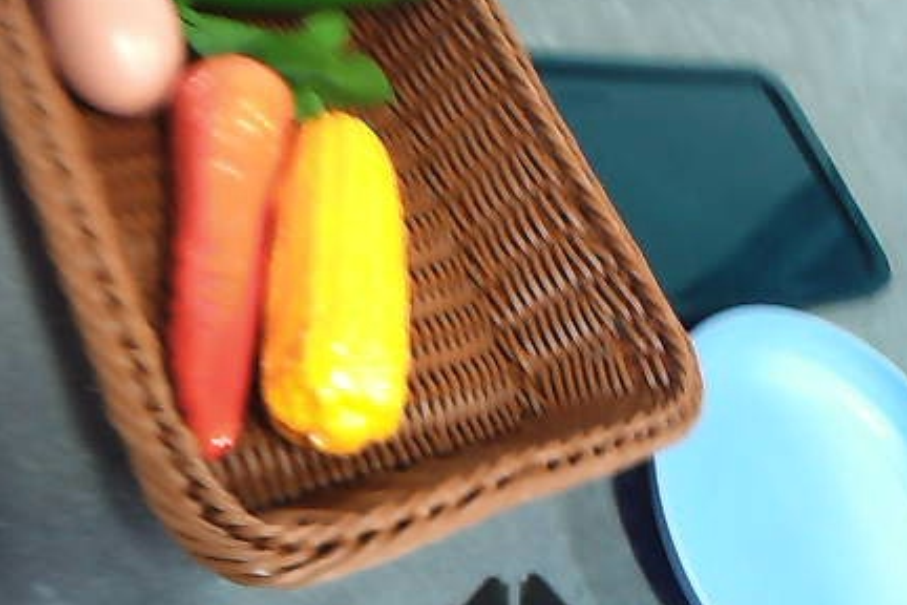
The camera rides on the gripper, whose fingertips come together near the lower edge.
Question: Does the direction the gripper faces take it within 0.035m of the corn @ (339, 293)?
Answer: no

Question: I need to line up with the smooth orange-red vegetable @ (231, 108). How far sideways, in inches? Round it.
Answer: 4 left

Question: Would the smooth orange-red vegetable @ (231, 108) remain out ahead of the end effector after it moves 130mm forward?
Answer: yes

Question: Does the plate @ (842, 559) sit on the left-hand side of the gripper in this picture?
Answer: no

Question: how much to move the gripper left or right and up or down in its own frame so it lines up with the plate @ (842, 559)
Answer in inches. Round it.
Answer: 6 right and 6 down

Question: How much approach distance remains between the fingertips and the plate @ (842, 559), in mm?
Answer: 264

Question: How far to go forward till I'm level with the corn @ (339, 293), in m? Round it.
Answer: 0.18

